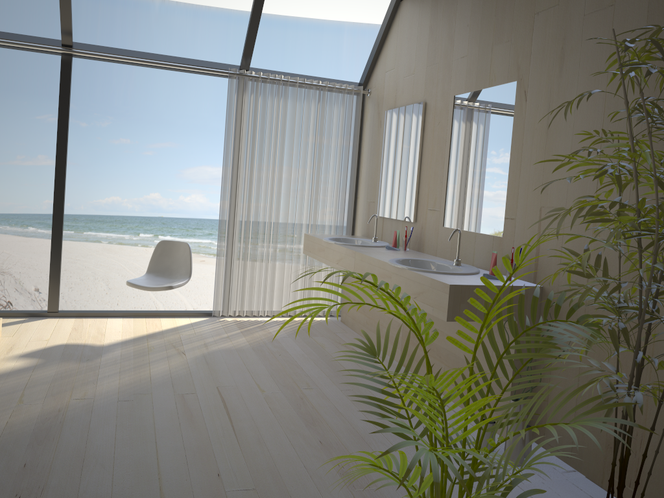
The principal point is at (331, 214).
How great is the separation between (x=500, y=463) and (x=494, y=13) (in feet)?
8.85

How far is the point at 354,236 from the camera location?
503cm

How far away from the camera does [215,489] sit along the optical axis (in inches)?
86.3

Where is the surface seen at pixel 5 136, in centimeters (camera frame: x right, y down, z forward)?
(-743, -178, 1307)

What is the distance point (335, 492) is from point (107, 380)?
1.64 m

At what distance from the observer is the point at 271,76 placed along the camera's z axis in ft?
16.0

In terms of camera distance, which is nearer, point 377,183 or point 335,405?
point 335,405

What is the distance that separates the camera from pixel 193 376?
3.42m

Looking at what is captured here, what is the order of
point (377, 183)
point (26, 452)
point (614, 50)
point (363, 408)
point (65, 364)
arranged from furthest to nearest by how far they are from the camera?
point (377, 183) → point (65, 364) → point (363, 408) → point (614, 50) → point (26, 452)

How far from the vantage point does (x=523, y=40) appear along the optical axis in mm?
3114

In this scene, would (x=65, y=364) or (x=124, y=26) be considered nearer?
(x=65, y=364)

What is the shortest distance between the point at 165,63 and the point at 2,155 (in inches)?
414

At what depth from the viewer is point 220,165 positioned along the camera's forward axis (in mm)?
14851

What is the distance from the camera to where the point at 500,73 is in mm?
3292

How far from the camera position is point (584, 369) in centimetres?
257

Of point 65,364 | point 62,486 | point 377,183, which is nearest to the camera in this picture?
point 62,486

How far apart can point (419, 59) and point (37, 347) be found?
3308 millimetres

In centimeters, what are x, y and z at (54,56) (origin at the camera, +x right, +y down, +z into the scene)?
(-650, -370, 1347)

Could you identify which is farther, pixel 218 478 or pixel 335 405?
pixel 335 405

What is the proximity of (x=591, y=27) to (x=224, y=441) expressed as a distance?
254 cm

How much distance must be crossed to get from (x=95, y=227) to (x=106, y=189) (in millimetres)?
974

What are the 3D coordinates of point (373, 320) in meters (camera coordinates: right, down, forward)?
(0.32, 0.82, 4.44)

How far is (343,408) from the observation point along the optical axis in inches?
122
